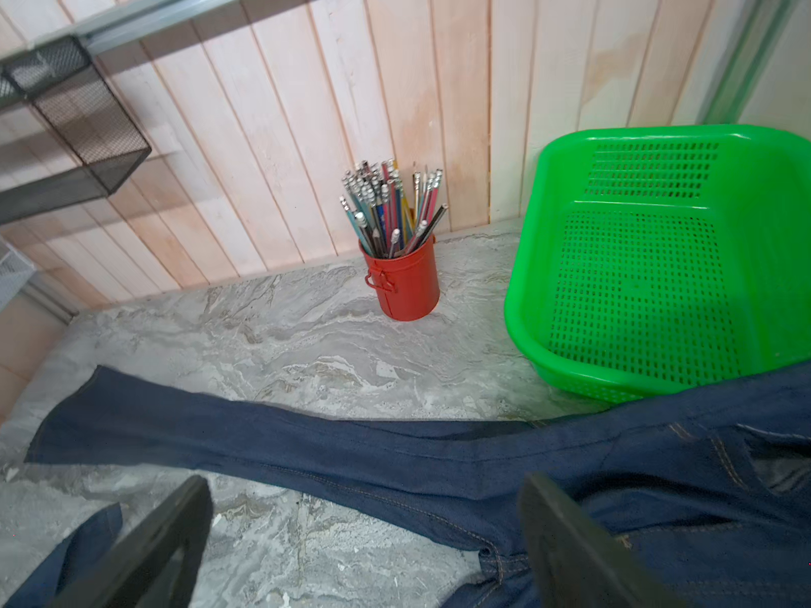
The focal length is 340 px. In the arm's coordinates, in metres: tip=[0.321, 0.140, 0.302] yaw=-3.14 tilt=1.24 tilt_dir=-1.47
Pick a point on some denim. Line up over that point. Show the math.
Denim: pixel (722, 476)
Where the gripper would land: (462, 598)
Error right in the picture ≈ 0.209 m
Error up in the picture ≈ 0.061 m
Picture right, in the arm's axes = (cos(yaw), sin(yaw)) = (cos(-3.14), sin(-3.14)) = (-1.000, -0.002)
Picture up, in the arm's axes = (-sin(yaw), cos(yaw)) = (0.002, -1.000)
Move = error right · picture right + error up · picture up = 0.209 · (-1.000, -0.002) + 0.061 · (0.002, -1.000) = (-0.209, -0.061) m
Target = tip + move = (0.321, 0.140) + (-0.209, -0.061) = (0.112, 0.079) m
Distance to move = √((-0.209)² + (-0.061)²) = 0.218 m
Lined up before moving (within 0.02 m)? 0.218 ≥ 0.02, so no
